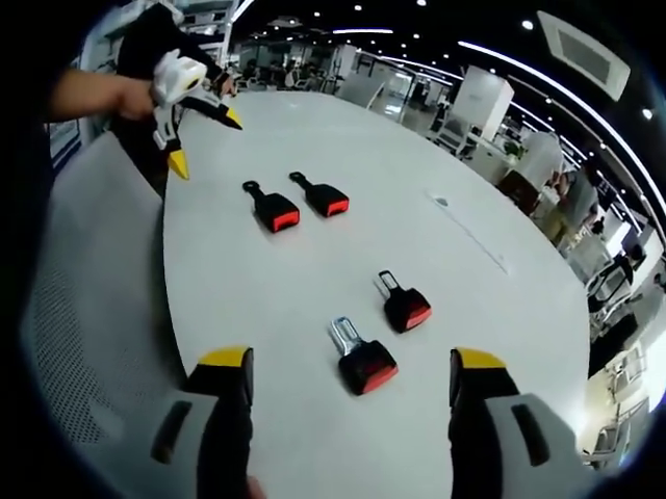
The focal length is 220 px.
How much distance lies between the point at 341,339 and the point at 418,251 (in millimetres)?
213

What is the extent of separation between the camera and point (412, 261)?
344 millimetres

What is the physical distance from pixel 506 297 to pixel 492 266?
0.080 meters

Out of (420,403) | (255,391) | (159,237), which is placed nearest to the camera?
(255,391)

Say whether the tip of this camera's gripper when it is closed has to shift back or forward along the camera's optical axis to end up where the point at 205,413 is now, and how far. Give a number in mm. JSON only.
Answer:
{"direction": "back", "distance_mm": 77}

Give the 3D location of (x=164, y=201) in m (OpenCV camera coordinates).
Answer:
(-0.336, -0.102, 0.312)

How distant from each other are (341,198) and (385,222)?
0.309 ft

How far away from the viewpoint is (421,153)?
79.2cm

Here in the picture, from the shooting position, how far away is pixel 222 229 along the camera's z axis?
0.988 ft

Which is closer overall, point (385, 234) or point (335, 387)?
point (335, 387)

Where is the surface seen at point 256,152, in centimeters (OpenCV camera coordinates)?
(-21.6, -26.3, 49.2)

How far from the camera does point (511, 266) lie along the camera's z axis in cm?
41.6

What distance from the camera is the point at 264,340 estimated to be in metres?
0.213

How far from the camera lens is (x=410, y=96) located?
4.508 meters

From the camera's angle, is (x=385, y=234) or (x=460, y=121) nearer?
(x=385, y=234)

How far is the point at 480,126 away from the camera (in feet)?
11.130

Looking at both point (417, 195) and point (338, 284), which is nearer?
point (338, 284)

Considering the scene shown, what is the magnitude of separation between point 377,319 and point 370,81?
1877 millimetres

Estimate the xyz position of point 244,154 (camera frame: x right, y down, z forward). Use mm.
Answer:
(-243, -252, 474)

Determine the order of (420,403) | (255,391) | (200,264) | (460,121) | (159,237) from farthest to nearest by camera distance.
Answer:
(460,121) → (159,237) → (200,264) → (420,403) → (255,391)

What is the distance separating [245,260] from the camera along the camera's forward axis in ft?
0.902

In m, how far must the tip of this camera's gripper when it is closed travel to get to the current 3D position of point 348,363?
0.086

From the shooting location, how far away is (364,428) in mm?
169

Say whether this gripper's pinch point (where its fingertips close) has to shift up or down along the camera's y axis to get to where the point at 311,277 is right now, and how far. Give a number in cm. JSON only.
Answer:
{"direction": "up", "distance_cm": 3.3}

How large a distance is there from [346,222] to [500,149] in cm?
374.0

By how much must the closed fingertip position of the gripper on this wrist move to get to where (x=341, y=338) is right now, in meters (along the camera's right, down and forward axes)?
(-0.003, 0.031, 0.107)

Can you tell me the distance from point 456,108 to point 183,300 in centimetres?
560.9
